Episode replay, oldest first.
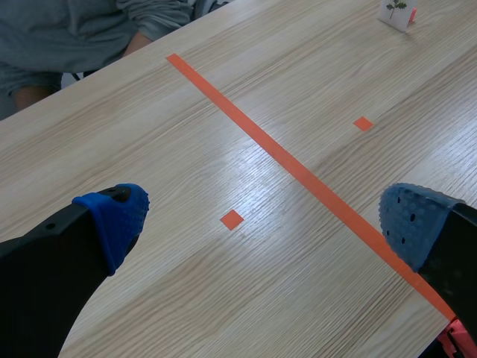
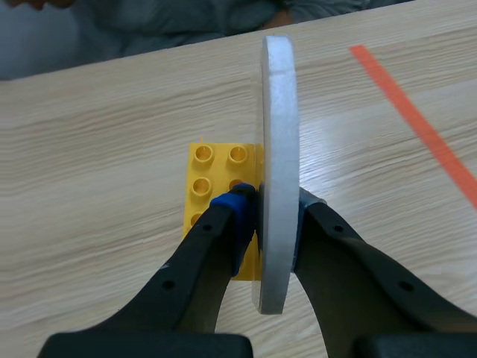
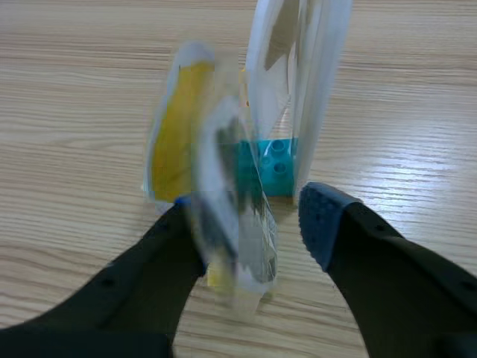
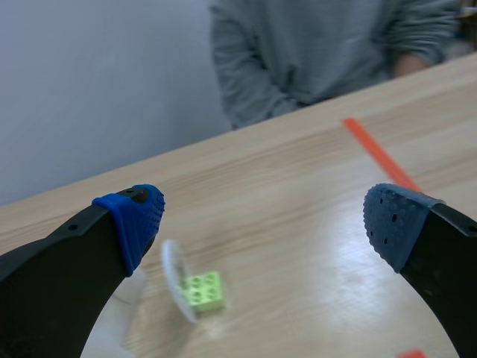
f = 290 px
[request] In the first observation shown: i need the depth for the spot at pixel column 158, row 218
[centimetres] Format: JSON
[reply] {"result_cm": 35.1}
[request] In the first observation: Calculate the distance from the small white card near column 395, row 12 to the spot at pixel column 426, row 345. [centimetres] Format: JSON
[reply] {"result_cm": 48.4}
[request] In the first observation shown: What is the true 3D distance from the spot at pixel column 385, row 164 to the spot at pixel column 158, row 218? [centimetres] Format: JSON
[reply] {"result_cm": 28.2}
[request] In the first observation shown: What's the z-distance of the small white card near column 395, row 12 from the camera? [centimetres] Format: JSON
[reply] {"result_cm": 47.2}
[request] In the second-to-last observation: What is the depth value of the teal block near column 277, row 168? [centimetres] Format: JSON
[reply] {"result_cm": 17.8}
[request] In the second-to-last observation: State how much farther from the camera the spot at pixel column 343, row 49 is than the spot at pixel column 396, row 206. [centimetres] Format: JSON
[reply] {"result_cm": 6.6}
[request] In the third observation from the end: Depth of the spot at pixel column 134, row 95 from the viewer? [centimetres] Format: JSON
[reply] {"result_cm": 30.1}
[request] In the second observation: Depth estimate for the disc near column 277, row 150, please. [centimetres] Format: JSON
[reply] {"result_cm": 10.2}
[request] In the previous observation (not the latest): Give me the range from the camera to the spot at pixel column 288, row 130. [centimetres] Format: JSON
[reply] {"result_cm": 22.0}
